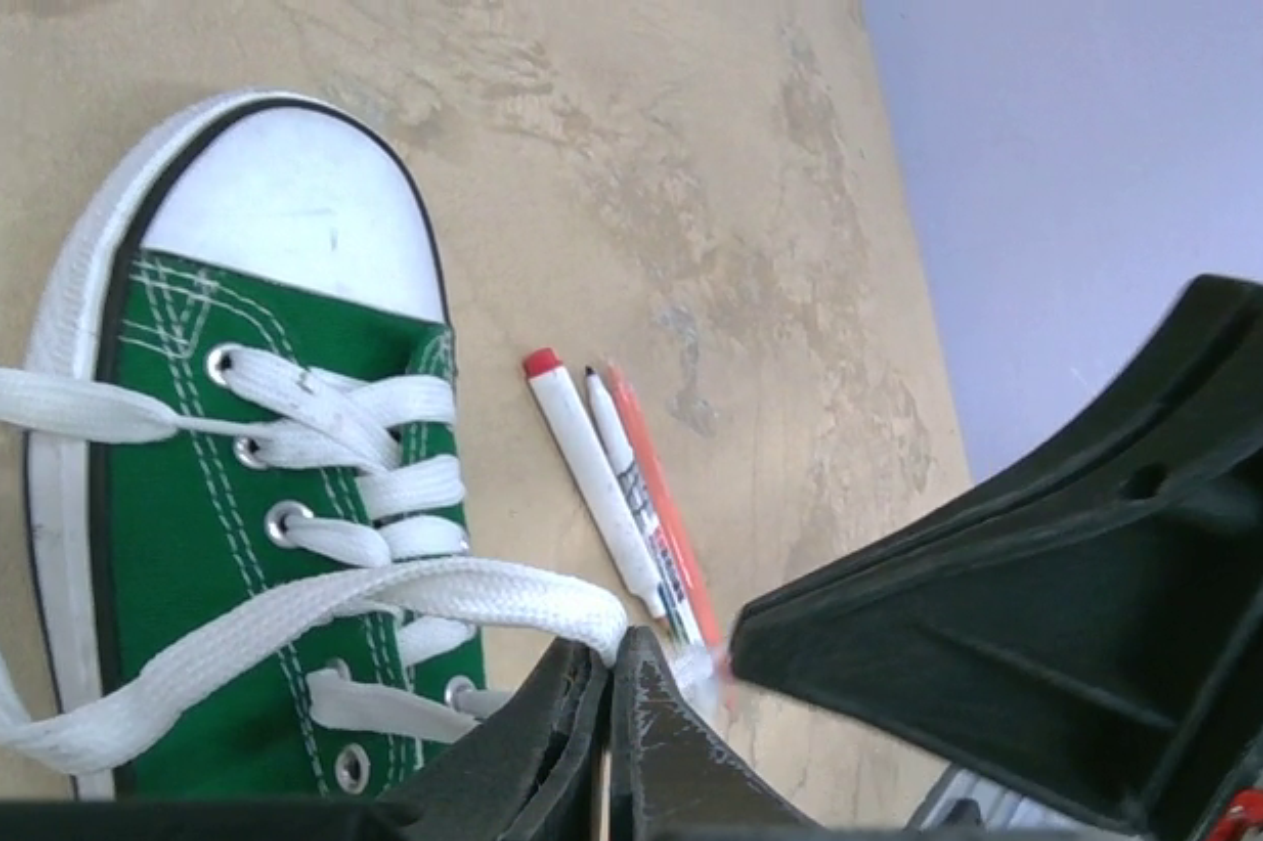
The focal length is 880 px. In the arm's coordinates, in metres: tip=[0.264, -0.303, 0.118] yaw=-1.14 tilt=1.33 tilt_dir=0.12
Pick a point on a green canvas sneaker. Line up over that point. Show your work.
Green canvas sneaker: pixel (244, 522)
Spot straight below the gripper: (428, 674)
Error right in the picture: about -0.034 m
Error up in the picture: about 0.027 m
Picture right, in the arm's axes = (cos(yaw), sin(yaw)) = (cos(-1.14), sin(-1.14)) = (0.418, -0.909)
Picture up, in the arm's axes = (-sin(yaw), cos(yaw)) = (0.909, 0.418)
Move = error right * picture right + error up * picture up = -0.034 * (0.418, -0.909) + 0.027 * (0.909, 0.418) = (0.010, 0.042) m
Target = tip + move = (0.264, -0.303) + (0.010, 0.042) = (0.274, -0.261) m
Distance to move = sqrt(0.010^2 + 0.042^2) = 0.043 m
Lined up to begin with (within 0.02 m)? 0.043 >= 0.02, so no
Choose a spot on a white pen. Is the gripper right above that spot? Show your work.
White pen: pixel (551, 383)
Spot straight below the gripper: (428, 674)
Error right in the picture: about 0.073 m
Error up in the picture: about 0.108 m
Picture right, in the arm's axes = (cos(yaw), sin(yaw)) = (cos(-1.14), sin(-1.14)) = (0.418, -0.909)
Picture up, in the arm's axes = (-sin(yaw), cos(yaw)) = (0.909, 0.418)
Move = error right * picture right + error up * picture up = 0.073 * (0.418, -0.909) + 0.108 * (0.909, 0.418) = (0.129, -0.021) m
Target = tip + move = (0.264, -0.303) + (0.129, -0.021) = (0.393, -0.324) m
Distance to move = sqrt(0.129^2 + (-0.021)^2) = 0.131 m
Lined up (within 0.02 m)? 0.131 >= 0.02, so no
